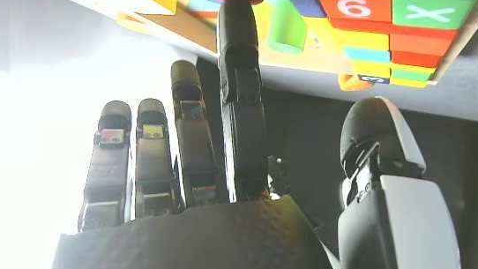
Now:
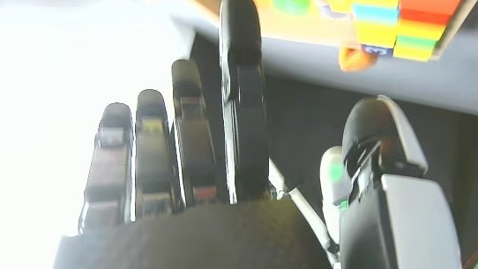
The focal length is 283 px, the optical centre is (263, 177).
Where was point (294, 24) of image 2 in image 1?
[291, 55]
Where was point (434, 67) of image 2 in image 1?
[433, 87]
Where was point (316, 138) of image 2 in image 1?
[321, 152]
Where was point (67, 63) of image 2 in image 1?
[74, 98]
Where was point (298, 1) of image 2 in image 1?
[292, 45]
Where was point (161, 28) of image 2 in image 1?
[164, 58]
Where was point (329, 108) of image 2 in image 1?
[332, 122]
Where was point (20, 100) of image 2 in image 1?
[31, 137]
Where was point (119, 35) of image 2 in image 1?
[123, 68]
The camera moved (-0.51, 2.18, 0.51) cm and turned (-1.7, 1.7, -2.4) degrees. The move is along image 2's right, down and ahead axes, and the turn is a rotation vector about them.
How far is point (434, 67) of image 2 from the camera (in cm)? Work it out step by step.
In image 1: (433, 87)
Lens distortion: too large to triangulate
Estimated depth ≈ 36.4 cm
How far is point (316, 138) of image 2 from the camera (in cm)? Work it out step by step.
In image 1: (321, 152)
Lens distortion: small
With the camera's turn undone = (321, 152) rotated by (1.7, -1.7, 2.4) degrees = (314, 146)
Disparity in y = 146 - 138 = 8 px, too small to triangulate
Estimated depth ≈ 75.9 cm
